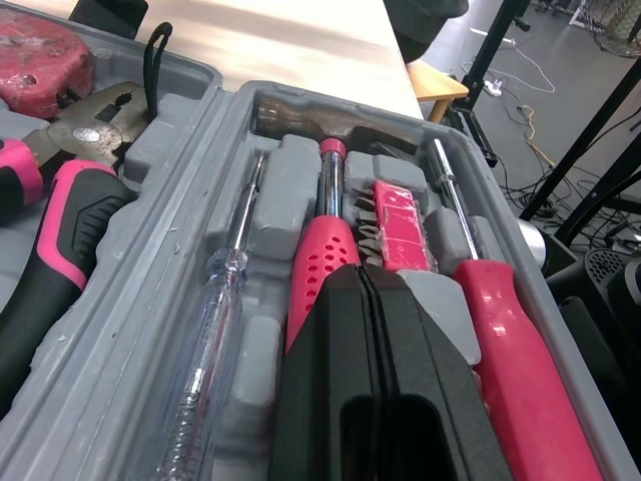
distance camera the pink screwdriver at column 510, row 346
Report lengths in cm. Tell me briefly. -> About 11.2 centimetres.
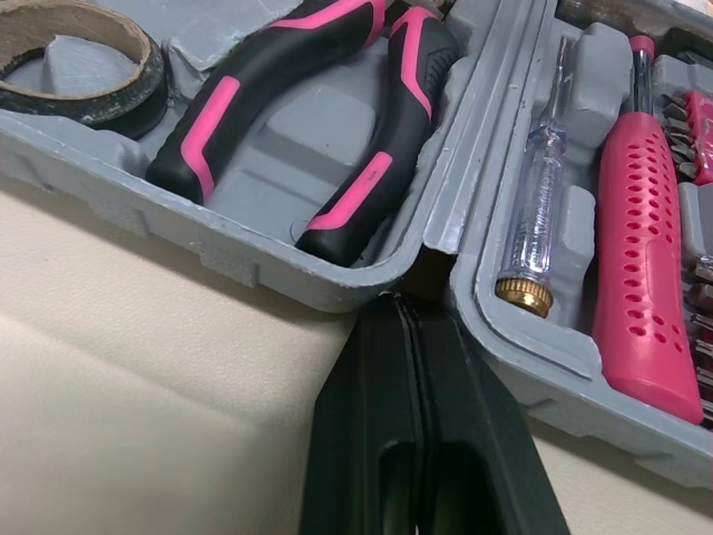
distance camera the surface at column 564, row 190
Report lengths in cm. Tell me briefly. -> About 12.2 centimetres.
